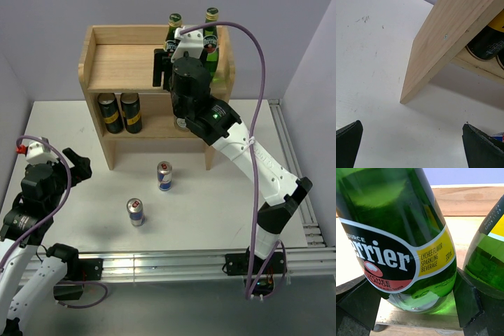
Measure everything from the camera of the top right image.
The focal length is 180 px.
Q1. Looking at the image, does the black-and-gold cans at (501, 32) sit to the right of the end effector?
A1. Yep.

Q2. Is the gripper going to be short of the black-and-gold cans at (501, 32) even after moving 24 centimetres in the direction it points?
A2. Nope.

